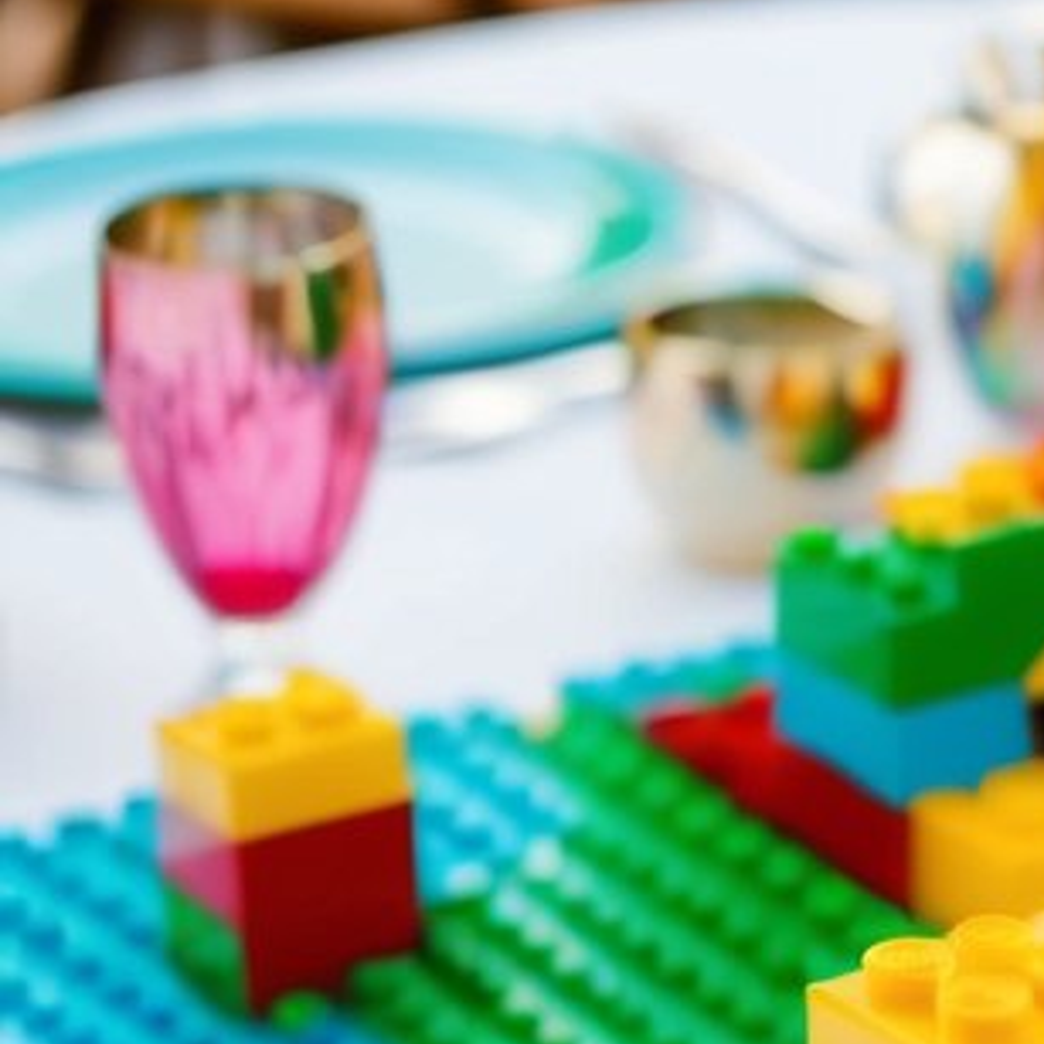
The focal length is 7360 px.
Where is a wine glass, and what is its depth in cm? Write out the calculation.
Position in the image: (246, 385)
Endpoints: (236, 181), (246, 678)
Apparent size = sqrt((246 - 236)^2 + (678 - 181)^2) = 497 px
Actual size ≈ 7.8 cm
Distance from the camera = focal length * actual size / apparent size = 7360 * 7.8 / 497 = 115.5 cm
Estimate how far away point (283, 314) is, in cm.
115.1
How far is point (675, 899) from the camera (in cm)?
113.8
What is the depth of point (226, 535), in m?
1.17
